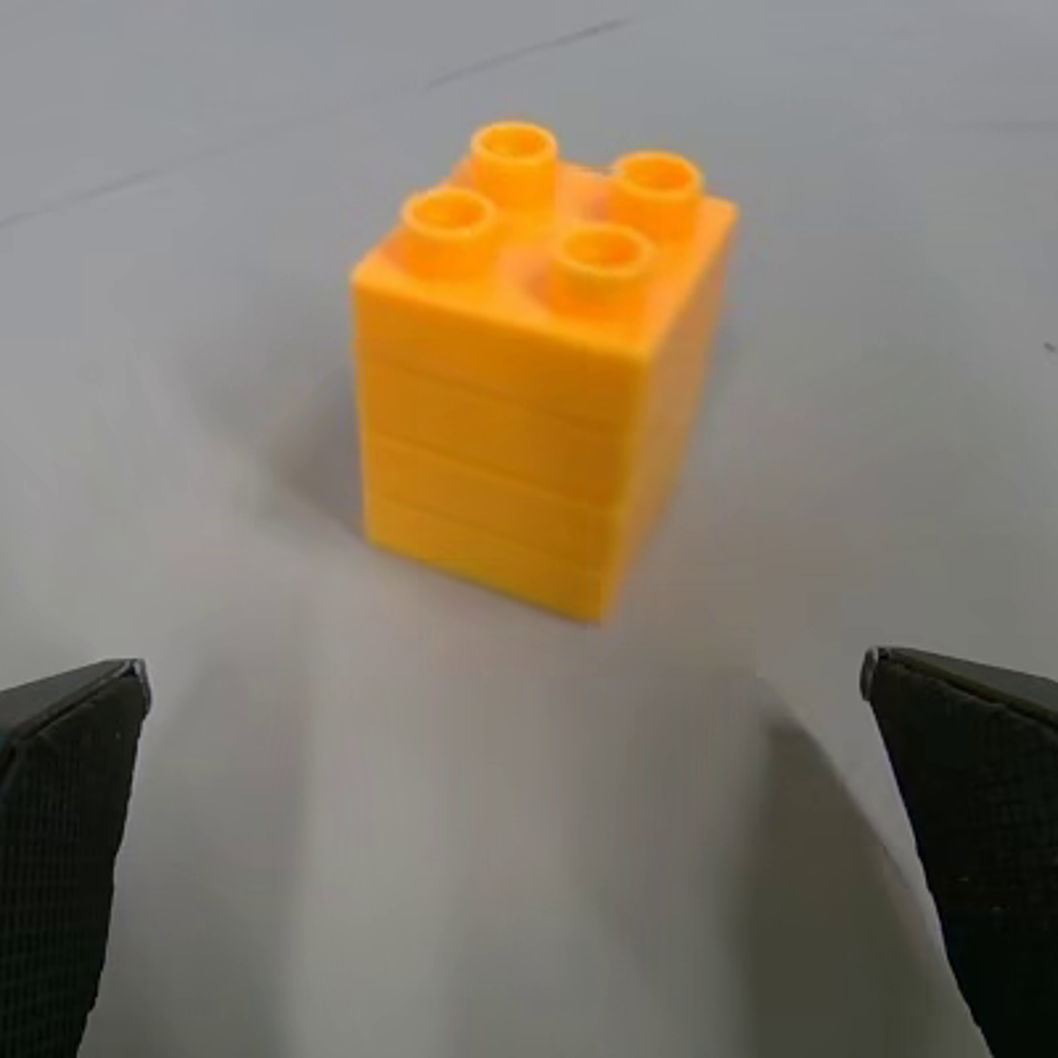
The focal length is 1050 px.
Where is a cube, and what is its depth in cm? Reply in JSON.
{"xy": [543, 371], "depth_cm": 10.5}
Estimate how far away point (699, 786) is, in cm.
11.3
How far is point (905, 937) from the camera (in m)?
0.102
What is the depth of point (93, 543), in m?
0.139
